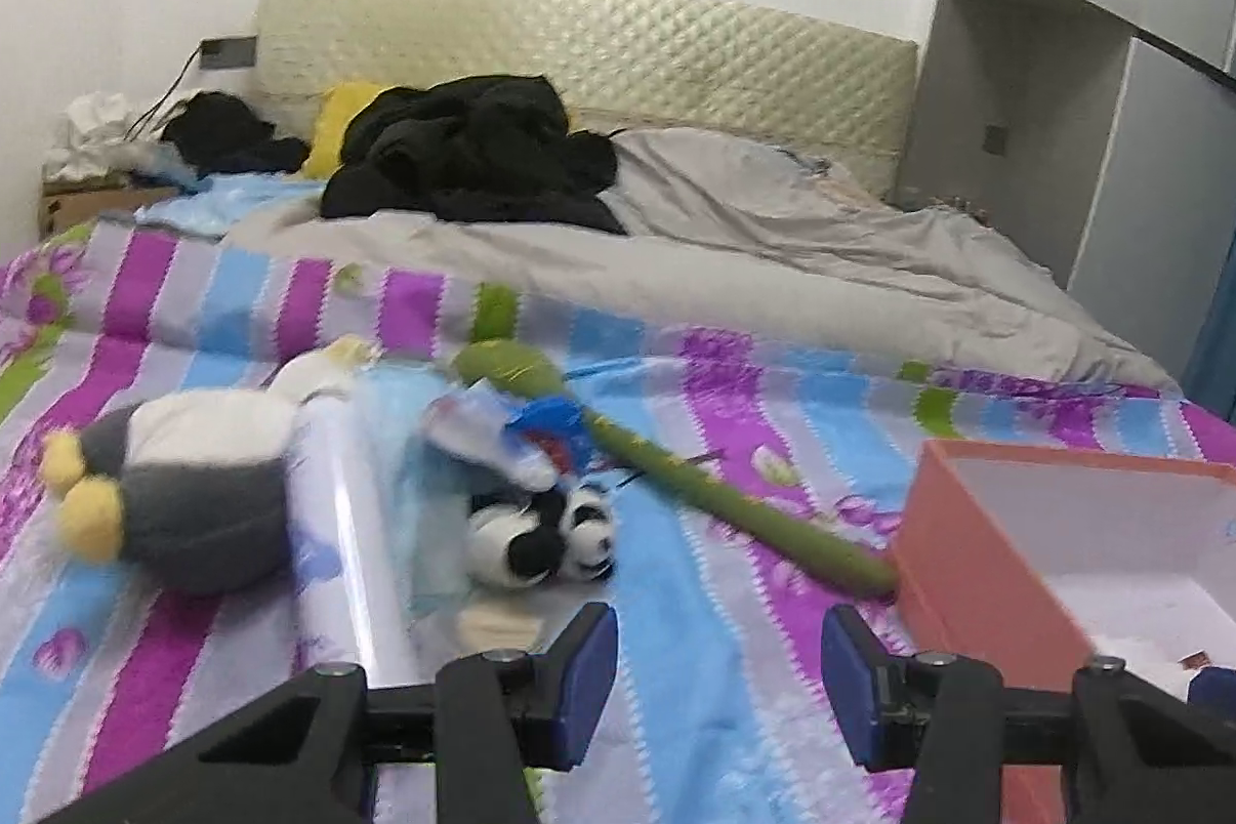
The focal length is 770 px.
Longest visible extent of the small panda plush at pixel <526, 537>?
3.7 inches
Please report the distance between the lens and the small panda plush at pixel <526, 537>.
18.3 inches
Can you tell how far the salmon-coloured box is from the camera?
25.0 inches
